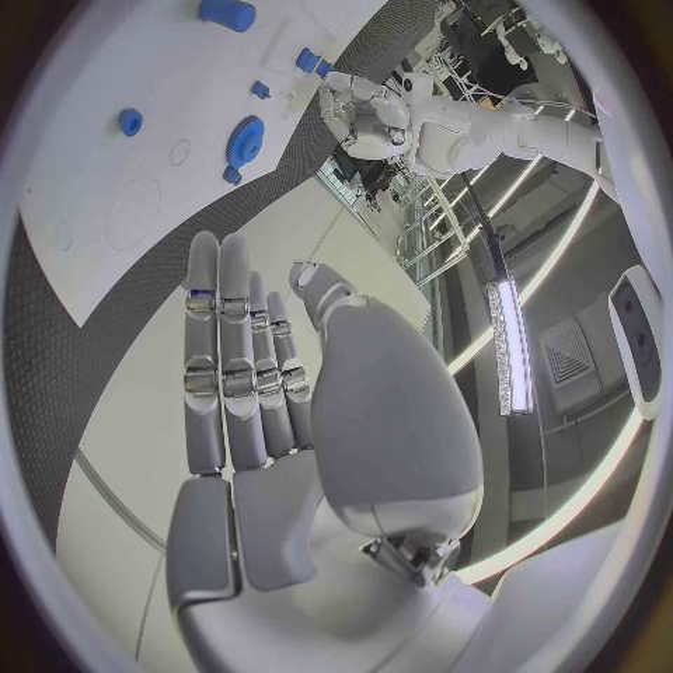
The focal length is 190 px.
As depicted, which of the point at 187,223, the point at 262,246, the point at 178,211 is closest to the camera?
the point at 178,211

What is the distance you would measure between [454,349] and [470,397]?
56.3cm

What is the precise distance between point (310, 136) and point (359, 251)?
0.946 meters

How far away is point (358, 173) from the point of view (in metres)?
1.703

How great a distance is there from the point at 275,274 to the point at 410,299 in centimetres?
96.8

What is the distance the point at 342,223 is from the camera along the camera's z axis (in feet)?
4.128

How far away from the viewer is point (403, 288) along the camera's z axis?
132.8 cm

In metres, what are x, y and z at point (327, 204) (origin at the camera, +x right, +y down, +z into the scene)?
(-0.029, -0.773, 1.251)

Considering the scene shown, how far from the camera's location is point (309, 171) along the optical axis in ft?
1.937

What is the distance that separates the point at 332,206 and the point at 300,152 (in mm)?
958

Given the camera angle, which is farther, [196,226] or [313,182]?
[313,182]

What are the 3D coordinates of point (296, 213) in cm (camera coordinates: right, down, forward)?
(-23.9, -67.8, 118.9)

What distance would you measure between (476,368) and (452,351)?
15.30 inches

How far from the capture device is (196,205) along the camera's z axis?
20.2 cm

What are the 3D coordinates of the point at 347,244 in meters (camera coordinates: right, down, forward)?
(0.109, -0.517, 1.265)

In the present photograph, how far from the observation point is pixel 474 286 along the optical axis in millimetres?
2276

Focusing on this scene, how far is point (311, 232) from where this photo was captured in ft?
4.053

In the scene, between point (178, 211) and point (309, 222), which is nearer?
point (178, 211)

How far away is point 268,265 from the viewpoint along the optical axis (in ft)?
3.766

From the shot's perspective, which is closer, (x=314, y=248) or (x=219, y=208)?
(x=219, y=208)

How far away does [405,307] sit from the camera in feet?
4.388

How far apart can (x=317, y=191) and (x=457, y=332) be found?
2332 mm

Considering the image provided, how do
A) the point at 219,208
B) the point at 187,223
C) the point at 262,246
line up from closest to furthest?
the point at 187,223
the point at 219,208
the point at 262,246
